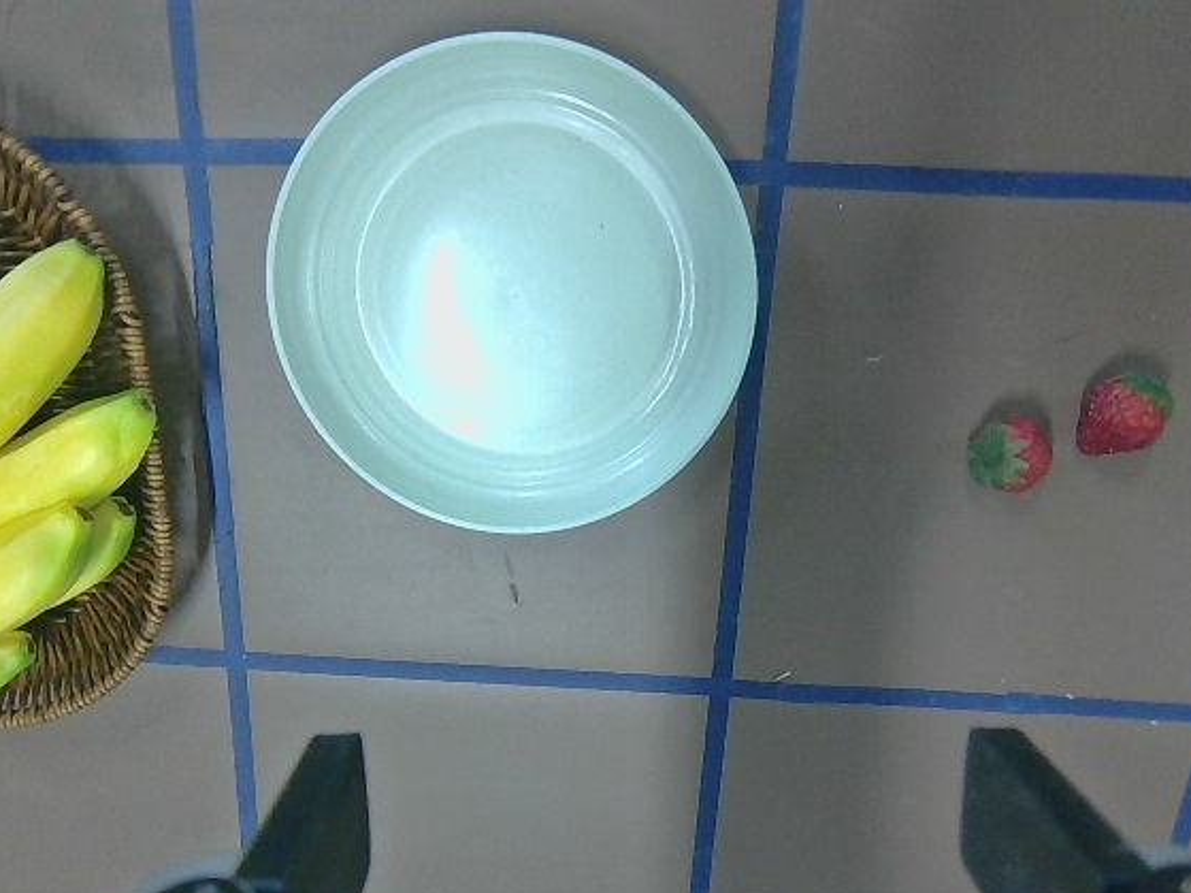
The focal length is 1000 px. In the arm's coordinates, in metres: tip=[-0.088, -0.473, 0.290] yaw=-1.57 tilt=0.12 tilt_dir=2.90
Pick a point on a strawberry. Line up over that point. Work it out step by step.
Strawberry: pixel (1126, 410)
Where the gripper would land: (651, 394)
Error right in the picture ≈ 0.191 m
Error up in the picture ≈ -0.005 m
Picture right, in the arm's axes = (cos(yaw), sin(yaw)) = (cos(-1.57), sin(-1.57)) = (0.001, -1.000)
Picture up, in the arm's axes = (-sin(yaw), cos(yaw)) = (1.000, 0.001)
Move = error right * picture right + error up * picture up = 0.191 * (0.001, -1.000) + (-0.005) * (1.000, 0.001) = (-0.005, -0.191) m
Target = tip + move = (-0.088, -0.473) + (-0.005, -0.191) = (-0.093, -0.664) m
Distance to move = sqrt((-0.005)^2 + (-0.191)^2) = 0.191 m
Lined up already (within 0.02 m)? 0.191 >= 0.02, so no
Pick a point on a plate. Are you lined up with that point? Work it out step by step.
Plate: pixel (512, 254)
Where the gripper would land: (651, 394)
Error right in the picture ≈ -0.057 m
Error up in the picture ≈ 0.058 m
Picture right, in the arm's axes = (cos(yaw), sin(yaw)) = (cos(-1.57), sin(-1.57)) = (0.001, -1.000)
Picture up, in the arm's axes = (-sin(yaw), cos(yaw)) = (1.000, 0.001)
Move = error right * picture right + error up * picture up = -0.057 * (0.001, -1.000) + 0.058 * (1.000, 0.001) = (0.058, 0.057) m
Target = tip + move = (-0.088, -0.473) + (0.058, 0.057) = (-0.030, -0.416) m
Distance to move = sqrt(0.058^2 + 0.057^2) = 0.081 m
Lined up (within 0.02 m)? 0.081 >= 0.02, so no
